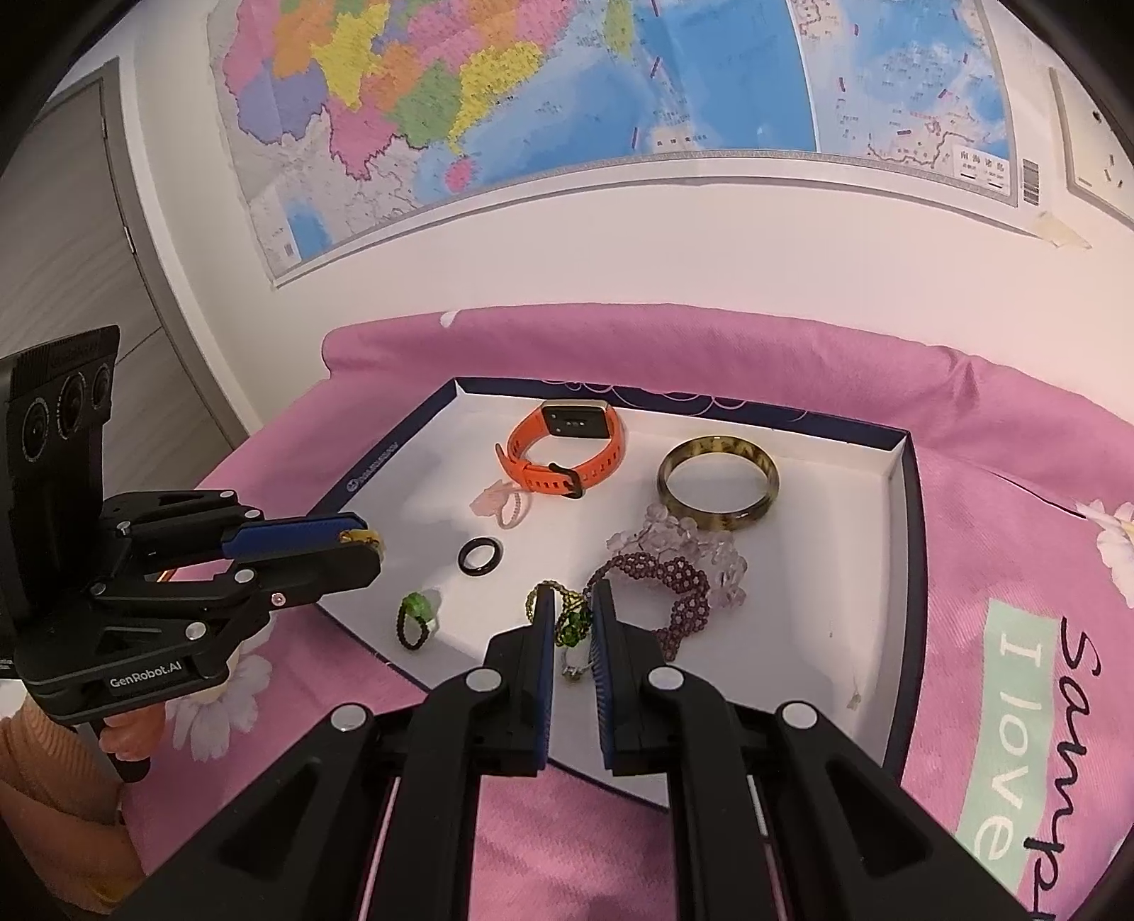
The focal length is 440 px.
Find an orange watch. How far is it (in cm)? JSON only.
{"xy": [557, 417], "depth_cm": 25.9}
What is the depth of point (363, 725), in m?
0.064
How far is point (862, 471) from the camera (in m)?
0.190
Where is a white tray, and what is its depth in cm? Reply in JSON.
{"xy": [828, 628], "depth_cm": 14.4}
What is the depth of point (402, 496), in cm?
26.2
